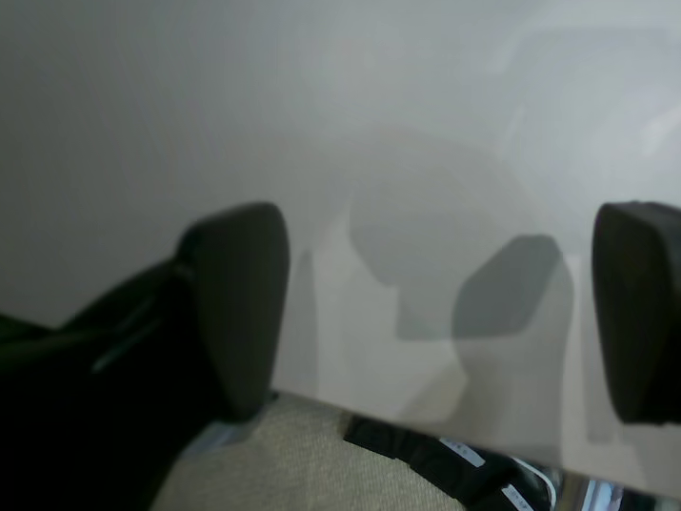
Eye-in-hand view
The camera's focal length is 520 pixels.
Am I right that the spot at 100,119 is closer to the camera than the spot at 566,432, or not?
Nope
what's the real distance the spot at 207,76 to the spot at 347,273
Best guess: 6 centimetres.
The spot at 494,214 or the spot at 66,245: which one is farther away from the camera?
My answer is the spot at 66,245.
